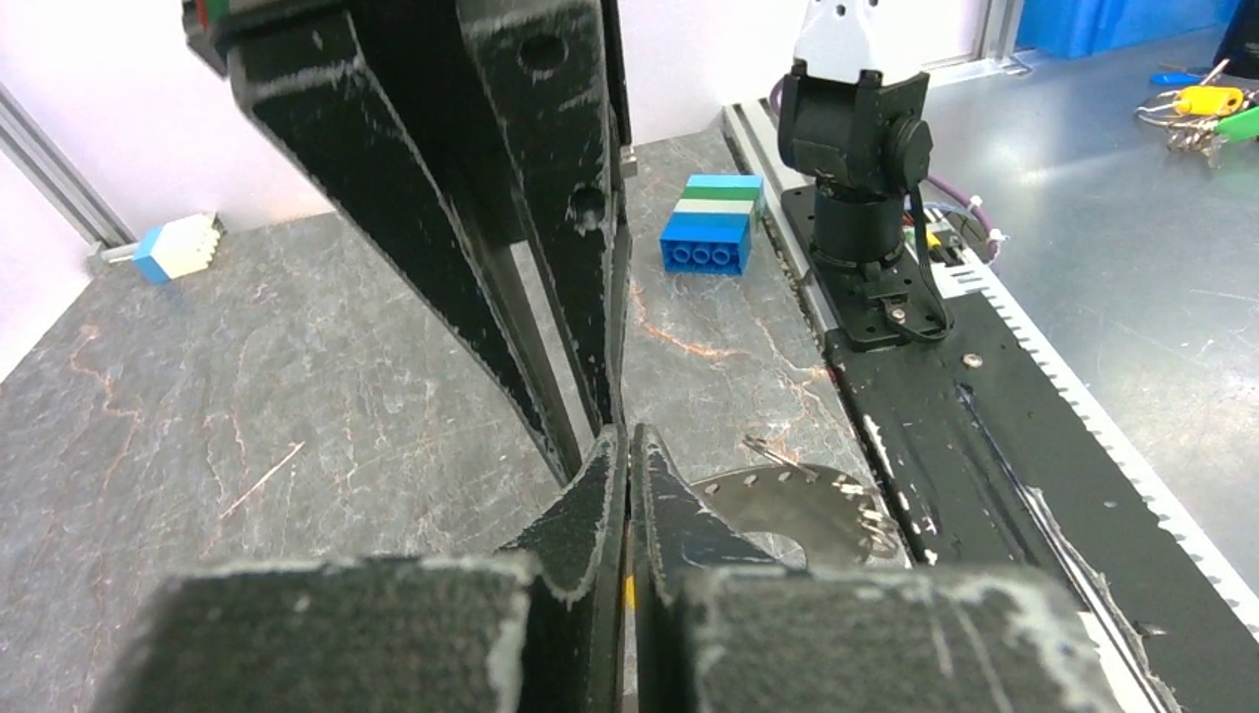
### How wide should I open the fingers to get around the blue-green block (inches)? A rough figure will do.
3 in

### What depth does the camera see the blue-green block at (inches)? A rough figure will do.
20 in

